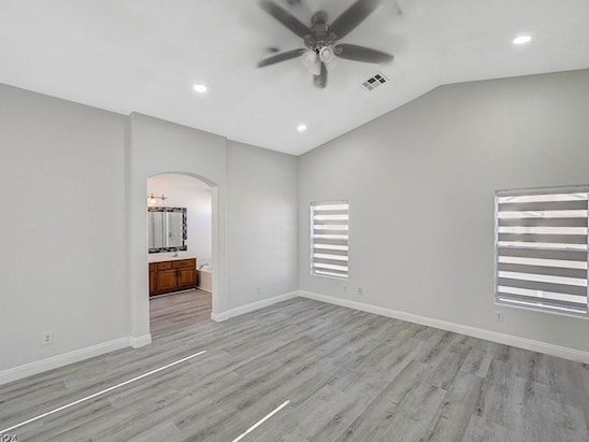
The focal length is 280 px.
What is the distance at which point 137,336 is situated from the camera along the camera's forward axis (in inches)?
144

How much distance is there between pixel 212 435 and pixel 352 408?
1.18 meters

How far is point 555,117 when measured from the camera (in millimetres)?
3320

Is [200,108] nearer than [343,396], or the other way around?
[343,396]

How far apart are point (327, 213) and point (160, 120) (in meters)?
3.30

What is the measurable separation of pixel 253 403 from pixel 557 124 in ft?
15.1

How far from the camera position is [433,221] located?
4.20 m

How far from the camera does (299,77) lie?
345cm

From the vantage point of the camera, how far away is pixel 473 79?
3.77 meters

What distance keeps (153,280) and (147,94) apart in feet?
13.6

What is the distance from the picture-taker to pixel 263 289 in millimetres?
5335

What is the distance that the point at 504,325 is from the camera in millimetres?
3614

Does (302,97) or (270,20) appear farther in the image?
(302,97)

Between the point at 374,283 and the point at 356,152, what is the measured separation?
2388 mm

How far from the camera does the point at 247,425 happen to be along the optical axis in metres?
2.24

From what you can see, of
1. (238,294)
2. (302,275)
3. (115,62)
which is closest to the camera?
(115,62)

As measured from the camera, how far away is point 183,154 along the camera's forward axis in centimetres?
417

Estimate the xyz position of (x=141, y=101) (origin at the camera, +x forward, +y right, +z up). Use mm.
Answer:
(3482, -1869, 1459)

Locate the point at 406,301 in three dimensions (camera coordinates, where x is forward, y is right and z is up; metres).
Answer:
(4.48, 1.83, -1.31)

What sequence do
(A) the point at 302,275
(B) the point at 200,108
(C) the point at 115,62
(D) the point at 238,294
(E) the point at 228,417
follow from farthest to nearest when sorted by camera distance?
1. (A) the point at 302,275
2. (D) the point at 238,294
3. (B) the point at 200,108
4. (C) the point at 115,62
5. (E) the point at 228,417

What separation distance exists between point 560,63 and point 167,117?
16.0 ft

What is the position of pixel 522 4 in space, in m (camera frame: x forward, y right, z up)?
(2.38, 1.98, 1.87)
